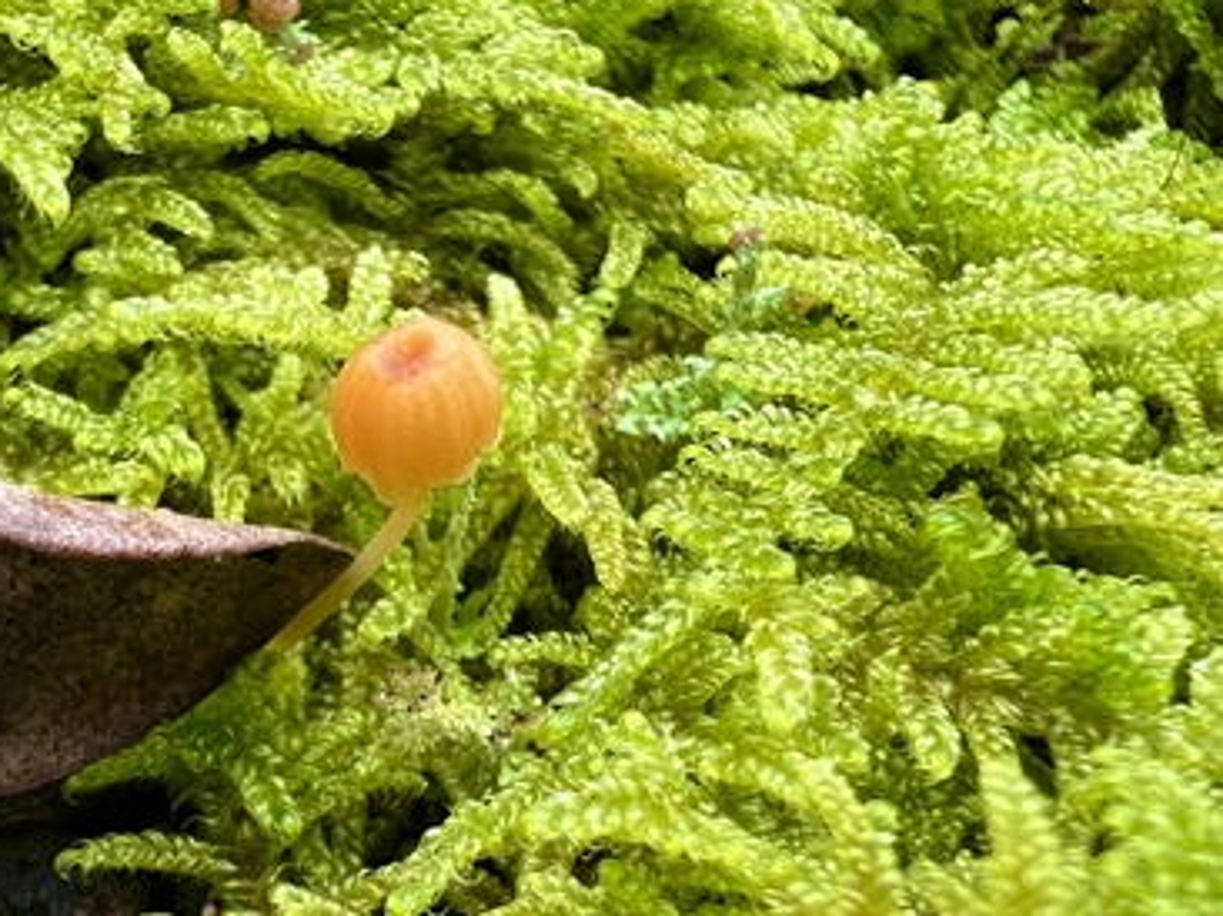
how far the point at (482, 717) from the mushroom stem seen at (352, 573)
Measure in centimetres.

0.8

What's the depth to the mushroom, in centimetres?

9.4

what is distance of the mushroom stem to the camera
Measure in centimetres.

9.9

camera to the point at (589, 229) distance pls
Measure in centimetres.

11.8

